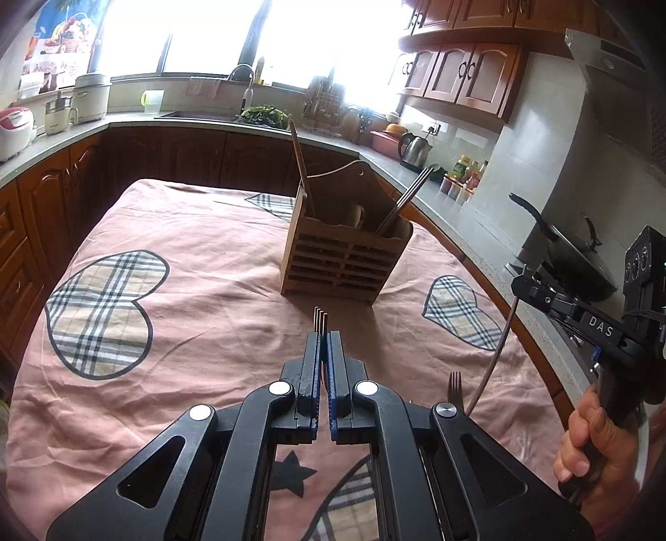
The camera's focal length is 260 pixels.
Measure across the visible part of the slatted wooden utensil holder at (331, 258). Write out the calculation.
True span ≈ 18.7 cm
Opposite edges: (337, 296), (364, 162)
Apparent span = √((364 - 337)² + (296 - 162)²) = 137 px
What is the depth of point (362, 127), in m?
1.53
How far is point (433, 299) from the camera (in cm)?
43.9
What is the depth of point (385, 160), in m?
1.38
